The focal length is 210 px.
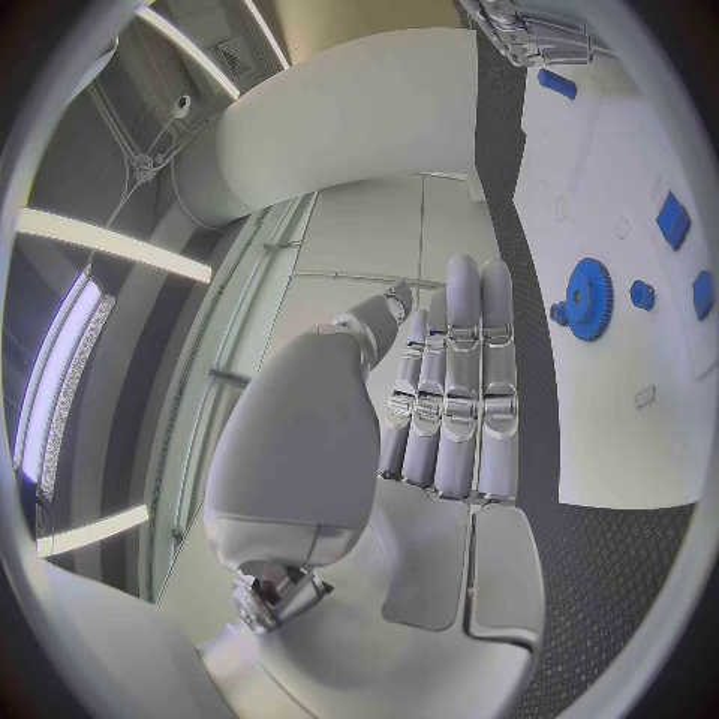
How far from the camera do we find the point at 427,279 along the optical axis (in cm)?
108.0

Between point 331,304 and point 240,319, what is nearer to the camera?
point 331,304

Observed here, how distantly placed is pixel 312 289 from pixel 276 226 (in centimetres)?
136.2

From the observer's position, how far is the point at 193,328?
1.075 meters

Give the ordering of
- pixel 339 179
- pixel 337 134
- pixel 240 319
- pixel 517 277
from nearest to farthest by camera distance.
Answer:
pixel 517 277, pixel 337 134, pixel 339 179, pixel 240 319

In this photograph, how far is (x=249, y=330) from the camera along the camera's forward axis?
1.459 meters

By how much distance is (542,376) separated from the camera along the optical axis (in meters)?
0.207

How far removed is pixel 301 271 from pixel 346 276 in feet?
1.025

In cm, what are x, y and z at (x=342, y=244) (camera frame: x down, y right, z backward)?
(-60.9, -13.5, -124.3)

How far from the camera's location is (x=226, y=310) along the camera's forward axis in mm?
1460

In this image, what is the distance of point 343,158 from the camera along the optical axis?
3.373 feet

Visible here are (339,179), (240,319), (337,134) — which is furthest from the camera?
(240,319)

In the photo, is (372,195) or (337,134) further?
(372,195)

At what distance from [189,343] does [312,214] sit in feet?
3.764

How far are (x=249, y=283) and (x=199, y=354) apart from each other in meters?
0.725

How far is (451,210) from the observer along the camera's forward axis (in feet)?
3.957

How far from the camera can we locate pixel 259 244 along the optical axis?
1806mm

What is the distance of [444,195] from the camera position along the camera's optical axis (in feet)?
4.135

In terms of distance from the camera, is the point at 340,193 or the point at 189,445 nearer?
the point at 189,445

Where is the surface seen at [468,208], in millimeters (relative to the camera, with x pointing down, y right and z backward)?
(-876, 752, -1193)

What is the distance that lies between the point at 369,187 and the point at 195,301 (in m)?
1.460

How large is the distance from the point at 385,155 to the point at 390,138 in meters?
0.108

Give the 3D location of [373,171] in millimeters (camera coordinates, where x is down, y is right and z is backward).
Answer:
(-991, 70, -1110)
